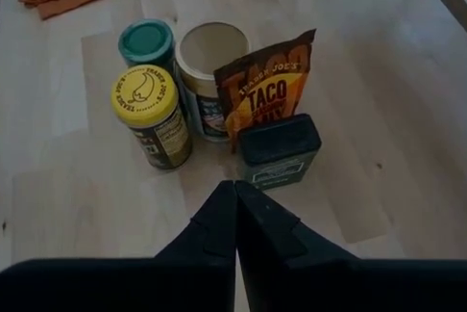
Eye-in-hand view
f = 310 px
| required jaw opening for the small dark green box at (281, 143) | 6.0 centimetres |
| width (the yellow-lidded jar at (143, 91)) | 4.2 centimetres |
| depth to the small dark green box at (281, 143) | 23.1 centimetres |
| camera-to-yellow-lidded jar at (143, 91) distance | 22.7 centimetres |
